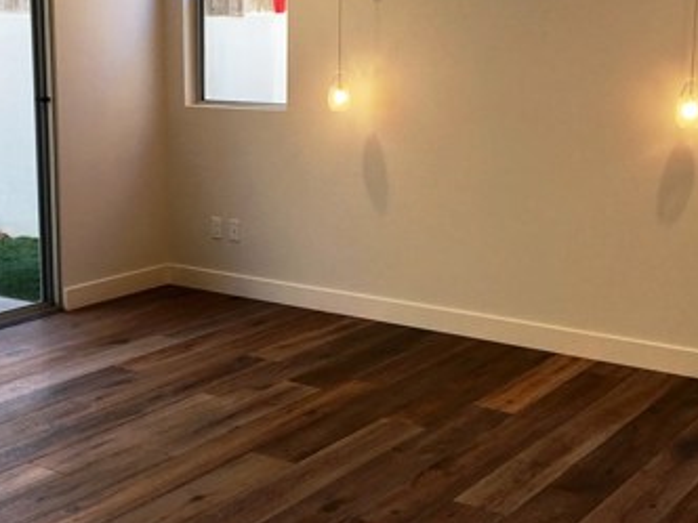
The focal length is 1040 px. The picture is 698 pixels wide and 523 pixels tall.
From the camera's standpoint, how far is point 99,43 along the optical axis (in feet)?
17.4

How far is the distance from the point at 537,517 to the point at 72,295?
10.0 ft

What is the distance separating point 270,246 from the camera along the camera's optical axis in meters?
5.59

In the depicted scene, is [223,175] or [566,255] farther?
[223,175]

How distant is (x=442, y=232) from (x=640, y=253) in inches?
36.6

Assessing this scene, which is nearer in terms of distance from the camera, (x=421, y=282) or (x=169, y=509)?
(x=169, y=509)

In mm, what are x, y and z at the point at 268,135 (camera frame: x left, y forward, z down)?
(429, 5446, -669)

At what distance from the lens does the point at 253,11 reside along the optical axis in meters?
5.45

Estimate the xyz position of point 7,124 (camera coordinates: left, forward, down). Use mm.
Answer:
(1699, 5021, -679)

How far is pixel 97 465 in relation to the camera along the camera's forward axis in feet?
11.3

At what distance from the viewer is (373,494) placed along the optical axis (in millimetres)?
3292

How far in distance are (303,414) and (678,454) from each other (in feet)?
4.34

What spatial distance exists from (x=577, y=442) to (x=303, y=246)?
6.98 feet

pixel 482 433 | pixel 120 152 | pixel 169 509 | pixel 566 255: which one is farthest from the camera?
pixel 120 152

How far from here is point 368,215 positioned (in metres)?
5.20

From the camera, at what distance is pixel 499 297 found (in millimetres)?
4906

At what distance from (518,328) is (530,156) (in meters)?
0.80

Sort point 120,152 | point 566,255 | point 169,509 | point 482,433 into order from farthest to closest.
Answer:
point 120,152, point 566,255, point 482,433, point 169,509

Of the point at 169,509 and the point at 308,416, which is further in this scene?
the point at 308,416

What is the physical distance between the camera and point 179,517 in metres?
3.09

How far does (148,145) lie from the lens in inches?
226

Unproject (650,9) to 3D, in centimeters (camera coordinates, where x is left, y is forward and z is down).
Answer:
(-122, 428, -103)

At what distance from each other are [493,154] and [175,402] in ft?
6.03
